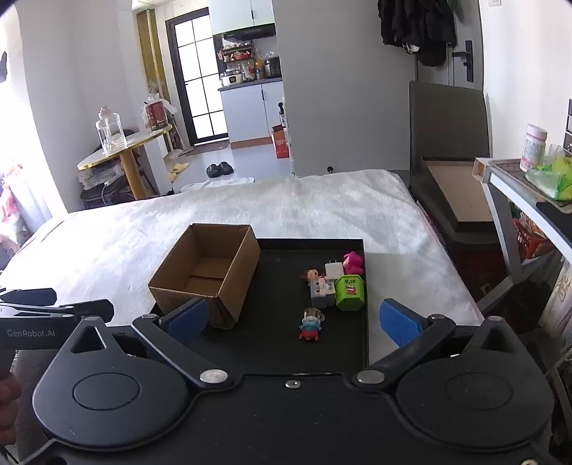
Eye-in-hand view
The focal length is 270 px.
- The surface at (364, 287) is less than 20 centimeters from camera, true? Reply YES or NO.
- NO.
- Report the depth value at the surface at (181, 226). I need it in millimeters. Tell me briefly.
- The surface at (181, 226) is at a depth of 791 millimeters.
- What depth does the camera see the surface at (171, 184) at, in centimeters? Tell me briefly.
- Looking through the camera, the surface at (171, 184) is about 236.8 centimeters away.
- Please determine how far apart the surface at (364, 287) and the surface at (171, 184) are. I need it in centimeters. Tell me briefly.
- Straight-line distance, the surface at (364, 287) to the surface at (171, 184): 238.2 centimeters.
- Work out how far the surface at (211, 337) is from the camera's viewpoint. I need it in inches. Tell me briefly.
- The distance from the camera to the surface at (211, 337) is 17.4 inches.
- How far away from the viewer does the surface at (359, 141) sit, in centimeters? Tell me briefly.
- In this image, the depth of the surface at (359, 141) is roughly 176.6 centimeters.
